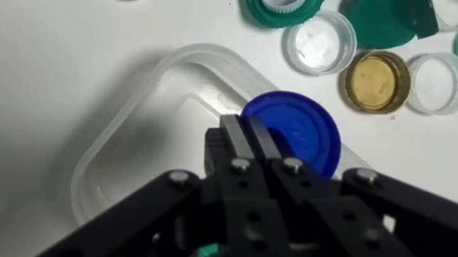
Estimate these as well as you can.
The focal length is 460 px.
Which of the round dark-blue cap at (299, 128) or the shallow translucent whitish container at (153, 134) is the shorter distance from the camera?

The closer one is the round dark-blue cap.

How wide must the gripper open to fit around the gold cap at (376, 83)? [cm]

4.1 centimeters, roughly.

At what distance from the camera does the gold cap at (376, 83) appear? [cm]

Somewhere near 28.9 centimeters.

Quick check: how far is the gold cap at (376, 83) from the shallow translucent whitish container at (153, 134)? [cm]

Best guess: 14.2 centimeters.

